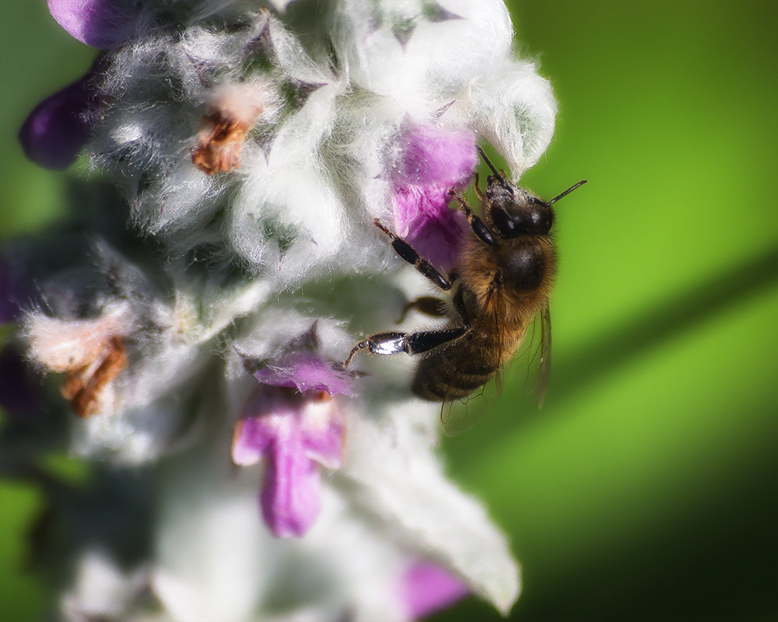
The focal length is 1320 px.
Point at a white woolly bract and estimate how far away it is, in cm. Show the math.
Position in the image: (425, 502)
Edge pixels: (354, 418), (513, 603)
Size in the image = sqrt((513 - 354)^2 + (603 - 418)^2) = 244 px
Real size: about 1.3 cm
Depth = focal length * real size / size in the image = 1320 * 1.3 / 244 = 7.0 cm
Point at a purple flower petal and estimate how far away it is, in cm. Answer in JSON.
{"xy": [290, 452], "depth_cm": 6.7}
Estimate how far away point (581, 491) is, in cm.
9.3
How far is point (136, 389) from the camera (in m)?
0.068
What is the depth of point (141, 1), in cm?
6.3
